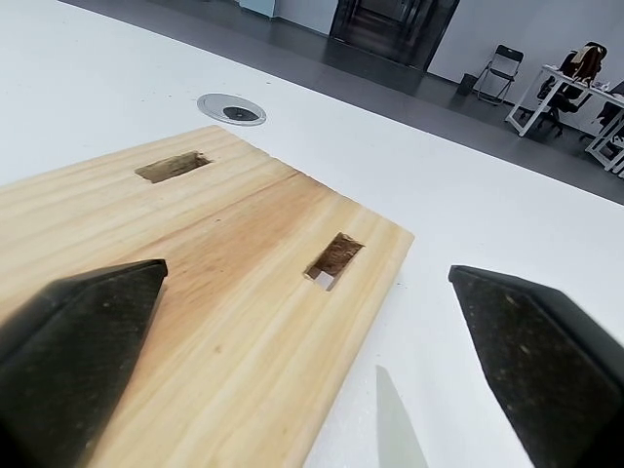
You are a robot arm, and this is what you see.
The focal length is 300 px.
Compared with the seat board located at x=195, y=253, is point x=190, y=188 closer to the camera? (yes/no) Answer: no
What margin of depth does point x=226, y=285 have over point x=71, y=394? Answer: approximately 2.1 inches
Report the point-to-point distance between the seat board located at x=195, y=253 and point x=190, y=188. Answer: approximately 1.7 inches
